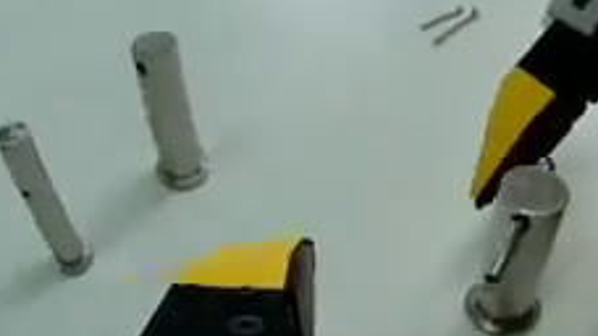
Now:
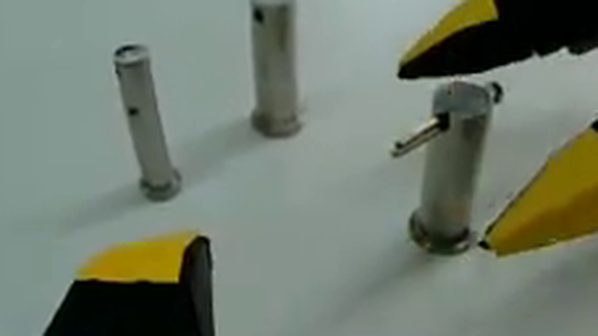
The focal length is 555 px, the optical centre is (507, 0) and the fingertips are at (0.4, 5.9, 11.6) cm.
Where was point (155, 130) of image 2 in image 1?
[53, 207]
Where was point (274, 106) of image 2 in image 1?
[175, 158]
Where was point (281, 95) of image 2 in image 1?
[181, 146]
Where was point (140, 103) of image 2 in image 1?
[31, 185]
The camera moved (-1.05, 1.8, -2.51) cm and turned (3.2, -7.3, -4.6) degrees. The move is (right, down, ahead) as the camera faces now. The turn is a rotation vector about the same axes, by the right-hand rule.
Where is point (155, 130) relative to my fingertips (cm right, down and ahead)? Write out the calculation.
Match in image 1: (53, 207)
Lens distortion: too large to triangulate
Depth ≈ 17.1 cm
Right of the camera ≈ -13.0 cm
Down from the camera ≈ 4.8 cm
From the fingertips = (right, down, depth) - fingertips = (-13.0, 4.8, 17.1) - (0.4, 5.9, 11.6) = (-13.4, -1.1, 5.5) cm
Between the fingers? no
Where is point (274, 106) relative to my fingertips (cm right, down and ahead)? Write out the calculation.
Match in image 1: (175, 158)
Lens distortion: too large to triangulate
Depth ≈ 22.8 cm
Right of the camera ≈ -10.4 cm
Down from the camera ≈ 4.7 cm
From the fingertips = (right, down, depth) - fingertips = (-10.4, 4.7, 22.8) - (0.4, 5.9, 11.6) = (-10.8, -1.2, 11.2) cm
Between the fingers? no
